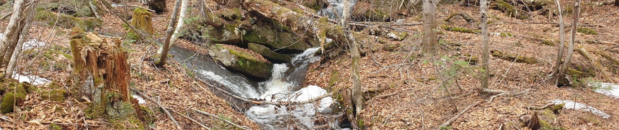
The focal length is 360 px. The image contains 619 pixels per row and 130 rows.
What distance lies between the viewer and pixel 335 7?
1413 cm

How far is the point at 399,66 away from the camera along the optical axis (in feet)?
28.8

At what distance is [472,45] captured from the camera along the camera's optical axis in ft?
31.0

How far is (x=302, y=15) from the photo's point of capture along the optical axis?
31.6ft

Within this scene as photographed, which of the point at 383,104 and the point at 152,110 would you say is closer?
the point at 152,110

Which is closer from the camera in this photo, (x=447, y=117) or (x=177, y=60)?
(x=447, y=117)

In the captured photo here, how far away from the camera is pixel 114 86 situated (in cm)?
416

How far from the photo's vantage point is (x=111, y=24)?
1099cm

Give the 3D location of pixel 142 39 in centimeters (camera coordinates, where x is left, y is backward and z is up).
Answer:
(397, -852, 62)

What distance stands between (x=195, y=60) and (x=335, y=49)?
4.42 m

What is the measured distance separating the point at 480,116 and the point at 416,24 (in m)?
5.22

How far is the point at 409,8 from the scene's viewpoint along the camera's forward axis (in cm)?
1356

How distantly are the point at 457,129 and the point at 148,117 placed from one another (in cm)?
469

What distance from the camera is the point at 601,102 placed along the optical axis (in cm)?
605

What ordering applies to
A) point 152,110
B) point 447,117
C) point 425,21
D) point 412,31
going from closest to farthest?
point 152,110
point 447,117
point 425,21
point 412,31

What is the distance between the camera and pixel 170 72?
292 inches

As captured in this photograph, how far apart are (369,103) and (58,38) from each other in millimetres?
6411

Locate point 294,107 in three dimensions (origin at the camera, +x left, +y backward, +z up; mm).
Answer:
(324, -7704, -907)

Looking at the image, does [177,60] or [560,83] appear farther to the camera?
[177,60]

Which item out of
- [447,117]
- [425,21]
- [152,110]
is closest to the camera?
[152,110]

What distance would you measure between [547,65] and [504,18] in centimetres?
501

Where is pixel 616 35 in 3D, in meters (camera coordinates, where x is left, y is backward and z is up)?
(-7.95, -9.31, 0.76)

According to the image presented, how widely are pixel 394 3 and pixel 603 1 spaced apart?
21.6 ft
